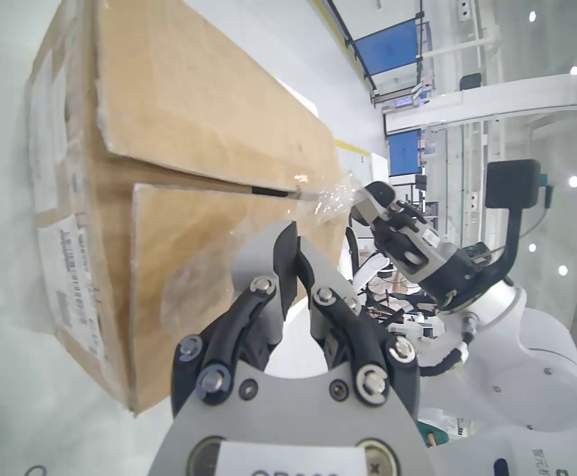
1. What's the distance to the surface at (313, 25) from the camera position? Tell me briefly.
About 7.1 feet.
2. Which one's nearer, the surface at (361, 271) or the surface at (94, 33)? Tell me briefly.
Should be the surface at (94, 33).
3. Compare the depth of the surface at (128, 292) and the surface at (314, 100); which is closer to the camera? Tell me briefly.
The surface at (128, 292) is closest.
4. depth of the surface at (493, 237) relative to the surface at (261, 376), how much more
Tell me briefly.
Approximately 16.4 feet.
